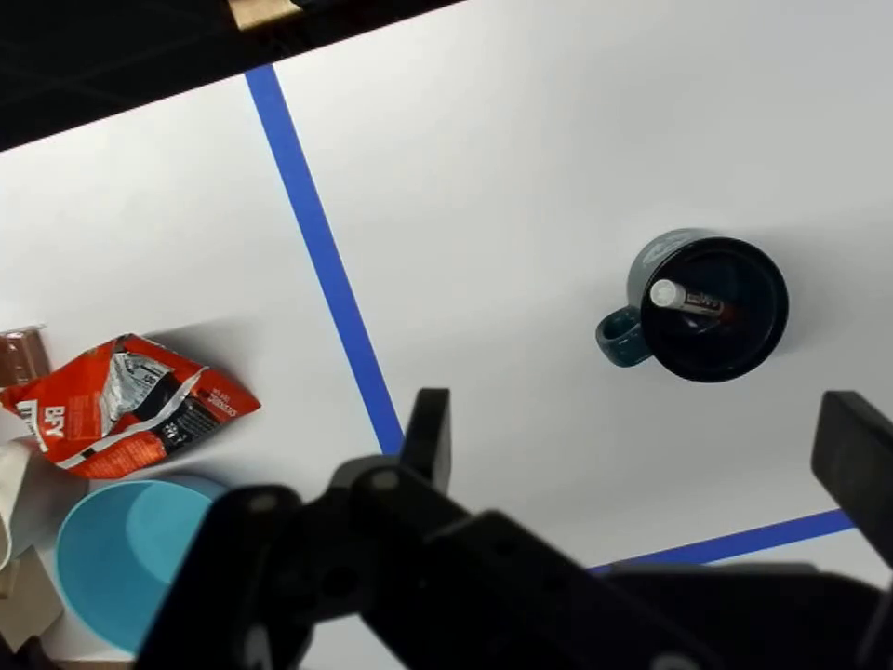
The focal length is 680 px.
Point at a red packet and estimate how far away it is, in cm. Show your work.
Position in the image: (119, 409)
Endpoints: (101, 344), (156, 464)
Span in pixels = √((156 - 101)² + (464 - 344)²) = 132 px
Physical span ≈ 10.5 cm
Depth = focal length × physical span / span in pixels = 680 × 10.5 / 132 = 54.1 cm
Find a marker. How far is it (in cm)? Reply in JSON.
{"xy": [691, 301], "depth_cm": 47.4}
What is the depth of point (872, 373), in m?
0.58
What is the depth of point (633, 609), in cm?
7.8
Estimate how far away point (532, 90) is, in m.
0.52
